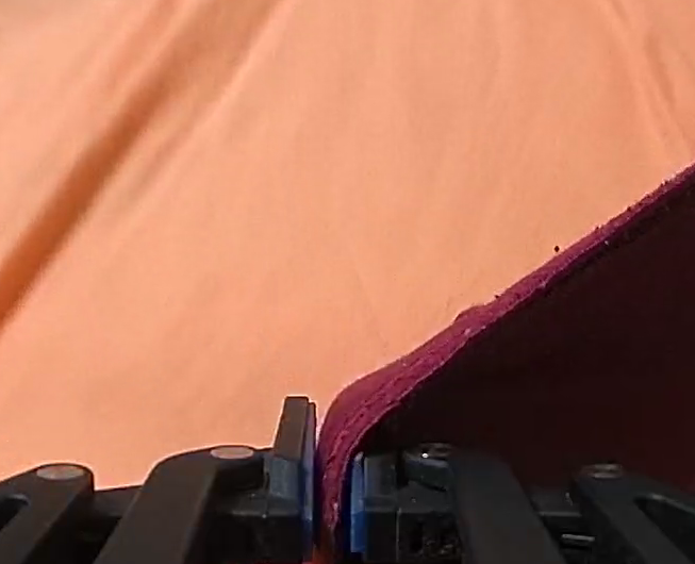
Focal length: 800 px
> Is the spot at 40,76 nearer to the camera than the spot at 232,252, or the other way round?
the spot at 232,252
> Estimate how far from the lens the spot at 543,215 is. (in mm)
295 mm
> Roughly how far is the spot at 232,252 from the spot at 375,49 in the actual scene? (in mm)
170 mm
